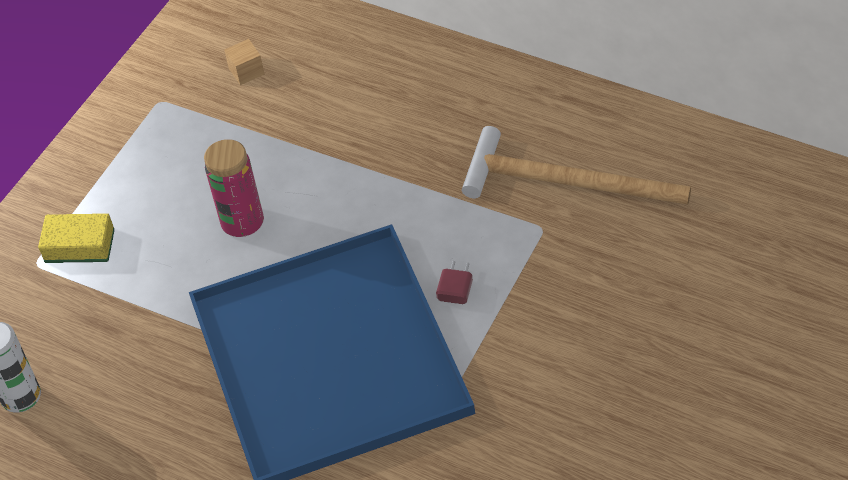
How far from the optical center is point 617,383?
2212 mm

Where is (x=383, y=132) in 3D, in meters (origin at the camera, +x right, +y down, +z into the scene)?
(-0.057, -0.152, 2.503)

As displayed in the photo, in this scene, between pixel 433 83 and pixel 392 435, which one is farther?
pixel 433 83

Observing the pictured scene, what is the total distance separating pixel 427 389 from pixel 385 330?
0.108 meters

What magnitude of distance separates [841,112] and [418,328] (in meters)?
0.688

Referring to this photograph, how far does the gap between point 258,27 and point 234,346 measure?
58.2 cm

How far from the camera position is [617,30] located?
8.460ft

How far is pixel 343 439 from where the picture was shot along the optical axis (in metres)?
2.191

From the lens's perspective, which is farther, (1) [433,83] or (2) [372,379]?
(1) [433,83]

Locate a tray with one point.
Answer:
[329,356]

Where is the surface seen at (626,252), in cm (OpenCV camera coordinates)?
(26.7, 1.6, 233.6)

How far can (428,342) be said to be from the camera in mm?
2270

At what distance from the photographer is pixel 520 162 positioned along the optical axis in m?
2.414

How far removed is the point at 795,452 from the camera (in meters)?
2.130

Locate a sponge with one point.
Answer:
(76, 238)

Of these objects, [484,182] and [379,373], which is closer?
[379,373]

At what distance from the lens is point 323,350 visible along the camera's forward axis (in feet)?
7.468

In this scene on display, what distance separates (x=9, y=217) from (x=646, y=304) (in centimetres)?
89.1

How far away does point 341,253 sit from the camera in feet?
7.779
